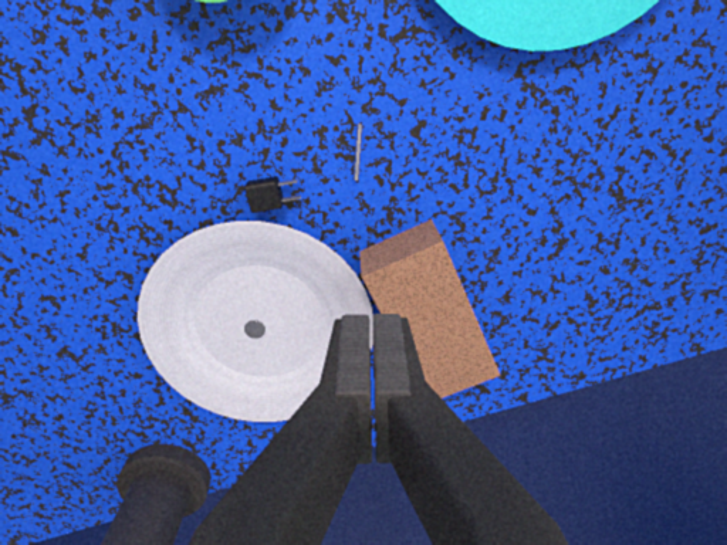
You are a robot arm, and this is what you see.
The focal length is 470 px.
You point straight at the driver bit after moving 7 mm left and 13 mm up.
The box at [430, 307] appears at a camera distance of 357 mm.
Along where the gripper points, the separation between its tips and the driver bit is 239 mm.
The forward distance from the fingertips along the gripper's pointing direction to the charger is 221 mm.
